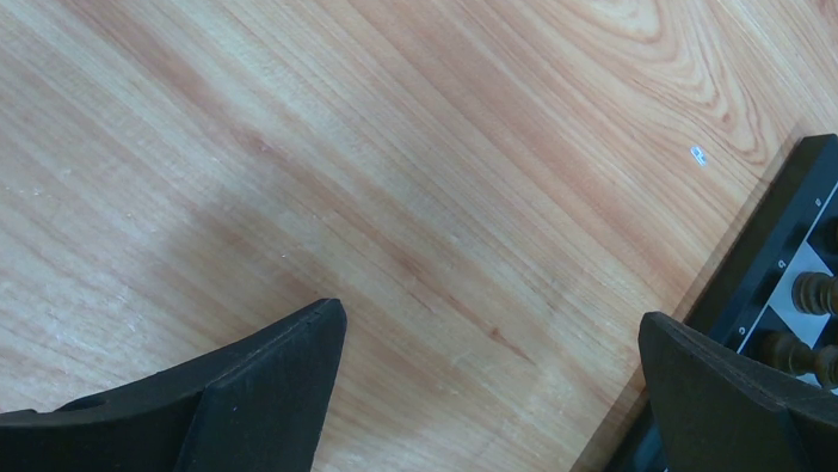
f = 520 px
Question: From the tips of the fingers, how far forward along the approach axis is the board at (x=823, y=192)?
Options: 15.4 cm | 1.6 cm | 3.4 cm | 7.2 cm
Answer: 7.2 cm

Question: The gripper needs to line up with the board at (x=823, y=192); what side-to-side move does that take?
Options: right by 13.3 cm | left by 13.3 cm
Answer: right by 13.3 cm

